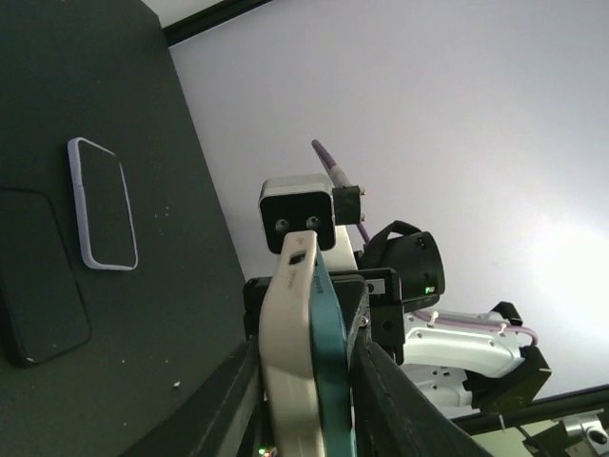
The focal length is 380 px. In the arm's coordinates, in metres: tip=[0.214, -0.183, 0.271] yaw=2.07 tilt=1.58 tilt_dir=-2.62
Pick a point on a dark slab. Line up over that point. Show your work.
Dark slab: pixel (38, 286)
Spot straight below the gripper: left of the picture
Gap right in the picture ≈ 0.005 m
Gap up in the picture ≈ 0.189 m
Picture right, in the arm's axes = (cos(yaw), sin(yaw)) = (cos(2.07), sin(2.07)) = (-0.479, 0.878)
Picture up, in the arm's axes = (-sin(yaw), cos(yaw)) = (-0.878, -0.479)
Move = gap right × picture right + gap up × picture up = 0.005 × (-0.479, 0.878) + 0.189 × (-0.878, -0.479) = (-0.168, -0.086) m
New position = tip + move = (0.214, -0.183) + (-0.168, -0.086) = (0.046, -0.269) m
Distance to move = √((-0.168)² + (-0.086)²) = 0.189 m
Lined up to begin with (within 0.02 m)? 0.189 ≥ 0.02, so no
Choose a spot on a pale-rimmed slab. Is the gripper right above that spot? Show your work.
Pale-rimmed slab: pixel (103, 205)
Spot straight below the gripper: left of the picture
Gap right in the picture ≈ -0.020 m (measured parallel to the ground, though from here the point appears right of the landing spot)
Gap up in the picture ≈ 0.318 m
Picture right, in the arm's axes = (cos(yaw), sin(yaw)) = (cos(2.07), sin(2.07)) = (-0.479, 0.878)
Picture up, in the arm's axes = (-sin(yaw), cos(yaw)) = (-0.878, -0.479)
Move = gap right × picture right + gap up × picture up = -0.020 × (-0.479, 0.878) + 0.318 × (-0.878, -0.479) = (-0.270, -0.170) m
New position = tip + move = (0.214, -0.183) + (-0.270, -0.170) = (-0.056, -0.353) m
Distance to move = √((-0.270)² + (-0.170)²) = 0.319 m
Lined up (within 0.02 m)? 0.319 ≥ 0.02, so no
